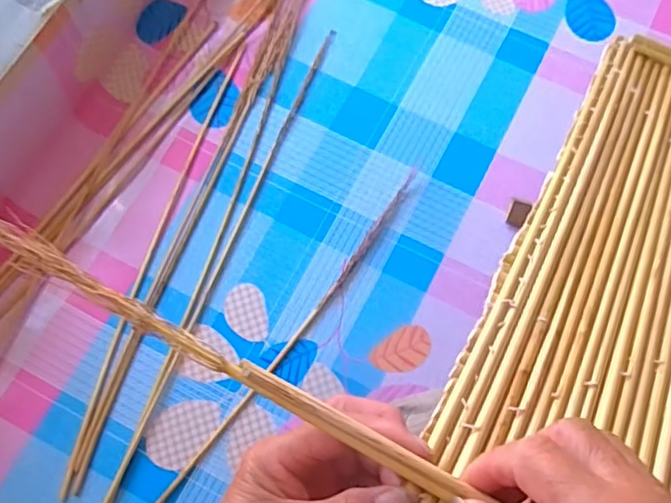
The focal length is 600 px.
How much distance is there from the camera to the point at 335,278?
734mm

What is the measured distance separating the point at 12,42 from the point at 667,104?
2.057 feet

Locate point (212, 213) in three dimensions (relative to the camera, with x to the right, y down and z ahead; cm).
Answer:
(-15.6, -4.6, 75.4)

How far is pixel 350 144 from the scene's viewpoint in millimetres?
803

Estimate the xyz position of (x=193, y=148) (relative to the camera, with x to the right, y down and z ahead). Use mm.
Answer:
(-185, -132, 781)

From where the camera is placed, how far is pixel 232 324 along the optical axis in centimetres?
70.4

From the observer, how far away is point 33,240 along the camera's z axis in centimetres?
28.3

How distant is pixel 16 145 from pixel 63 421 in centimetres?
32.0

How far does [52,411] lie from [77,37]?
1.417ft

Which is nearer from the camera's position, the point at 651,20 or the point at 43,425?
the point at 43,425

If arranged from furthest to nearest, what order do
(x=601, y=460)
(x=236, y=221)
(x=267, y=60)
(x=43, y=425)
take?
(x=267, y=60), (x=236, y=221), (x=43, y=425), (x=601, y=460)

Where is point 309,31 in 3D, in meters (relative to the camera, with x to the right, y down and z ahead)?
(-0.037, -0.295, 0.847)

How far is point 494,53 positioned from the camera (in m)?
0.857

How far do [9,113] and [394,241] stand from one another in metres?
0.462

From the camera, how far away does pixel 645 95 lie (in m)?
0.506

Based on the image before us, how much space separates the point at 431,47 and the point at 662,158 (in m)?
0.460

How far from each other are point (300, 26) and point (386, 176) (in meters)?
0.244

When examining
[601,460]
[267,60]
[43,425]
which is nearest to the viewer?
[601,460]

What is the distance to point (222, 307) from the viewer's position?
0.710 metres

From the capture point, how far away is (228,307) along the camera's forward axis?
0.710m

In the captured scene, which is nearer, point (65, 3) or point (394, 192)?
point (65, 3)

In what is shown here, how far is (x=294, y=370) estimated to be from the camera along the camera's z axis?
2.275ft

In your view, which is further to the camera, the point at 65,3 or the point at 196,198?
the point at 196,198
